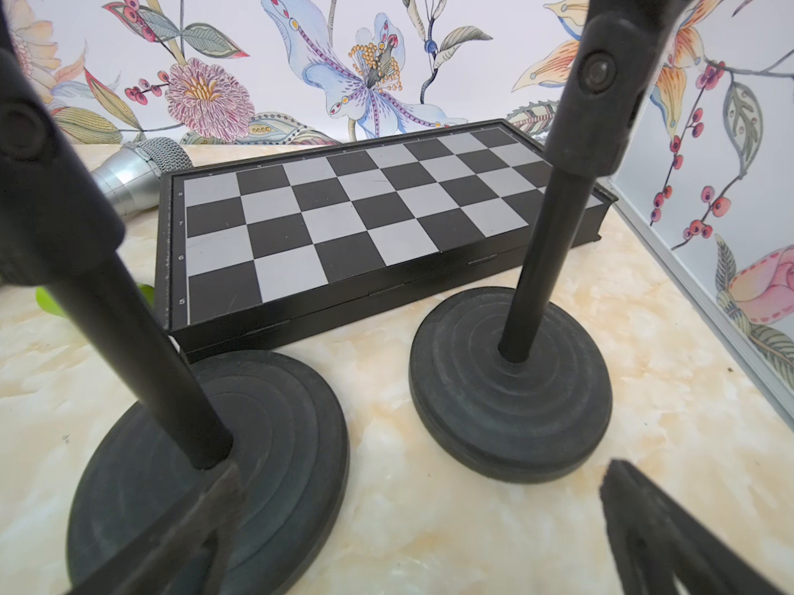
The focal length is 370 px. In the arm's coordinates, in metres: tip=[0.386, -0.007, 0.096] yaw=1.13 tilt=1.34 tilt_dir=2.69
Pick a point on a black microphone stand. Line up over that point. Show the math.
Black microphone stand: at (270, 416)
Going straight down, the gripper lands at: (413, 593)
Error right in the image: about -0.071 m
Error up in the image: about 0.055 m
Image right, in the arm's axes = (cos(yaw), sin(yaw)) = (cos(1.13), sin(1.13)) = (0.427, 0.904)
Image up, in the arm's axes = (-sin(yaw), cos(yaw)) = (-0.904, 0.427)
Move = error right * image right + error up * image up = -0.071 * (0.427, 0.904) + 0.055 * (-0.904, 0.427) = (-0.080, -0.041) m
New position = tip + move = (0.386, -0.007) + (-0.080, -0.041) = (0.306, -0.048) m
Length of the move = sqrt((-0.080)^2 + (-0.041)^2) = 0.090 m
Lined up before the move (within 0.02 m)? 0.090 >= 0.02, so no
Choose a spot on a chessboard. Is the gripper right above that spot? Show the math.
Chessboard: at (364, 216)
Going straight down, the gripper lands at: (413, 593)
Error right in the image: about -0.043 m
Error up in the image: about 0.192 m
Image right, in the arm's axes = (cos(yaw), sin(yaw)) = (cos(1.13), sin(1.13)) = (0.427, 0.904)
Image up, in the arm's axes = (-sin(yaw), cos(yaw)) = (-0.904, 0.427)
Move = error right * image right + error up * image up = -0.043 * (0.427, 0.904) + 0.192 * (-0.904, 0.427) = (-0.192, 0.043) m
New position = tip + move = (0.386, -0.007) + (-0.192, 0.043) = (0.194, 0.036) m
Length of the move = sqrt((-0.192)^2 + 0.043^2) = 0.197 m
Lined up (within 0.02 m)? 0.197 >= 0.02, so no
